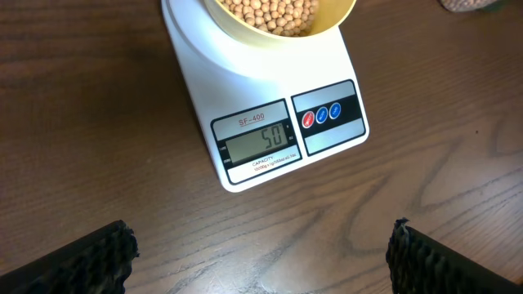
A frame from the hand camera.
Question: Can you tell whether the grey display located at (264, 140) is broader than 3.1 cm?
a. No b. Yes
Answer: a

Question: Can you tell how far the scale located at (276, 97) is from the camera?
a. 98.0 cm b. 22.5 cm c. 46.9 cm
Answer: b

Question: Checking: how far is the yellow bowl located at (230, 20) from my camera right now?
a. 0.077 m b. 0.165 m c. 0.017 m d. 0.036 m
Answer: b

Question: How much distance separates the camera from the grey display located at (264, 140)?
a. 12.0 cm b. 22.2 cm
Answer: b

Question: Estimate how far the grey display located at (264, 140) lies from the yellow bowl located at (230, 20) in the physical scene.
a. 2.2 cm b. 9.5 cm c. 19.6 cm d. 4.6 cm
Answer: b

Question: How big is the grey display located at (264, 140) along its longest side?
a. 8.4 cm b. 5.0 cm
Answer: b

